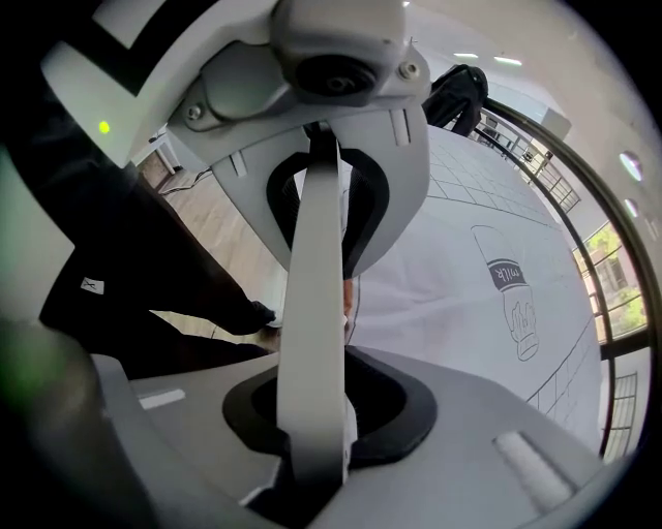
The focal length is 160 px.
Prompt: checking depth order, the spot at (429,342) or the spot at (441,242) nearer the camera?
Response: the spot at (429,342)

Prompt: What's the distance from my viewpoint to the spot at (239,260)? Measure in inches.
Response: approximately 39.1 inches

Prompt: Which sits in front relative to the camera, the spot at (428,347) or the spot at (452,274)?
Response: the spot at (428,347)

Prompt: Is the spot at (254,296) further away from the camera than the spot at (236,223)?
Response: no

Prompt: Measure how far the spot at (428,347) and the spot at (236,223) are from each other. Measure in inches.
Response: approximately 56.0 inches

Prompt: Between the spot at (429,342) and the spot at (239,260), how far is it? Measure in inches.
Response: approximately 45.2 inches

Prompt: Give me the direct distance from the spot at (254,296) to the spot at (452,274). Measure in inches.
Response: approximately 38.2 inches

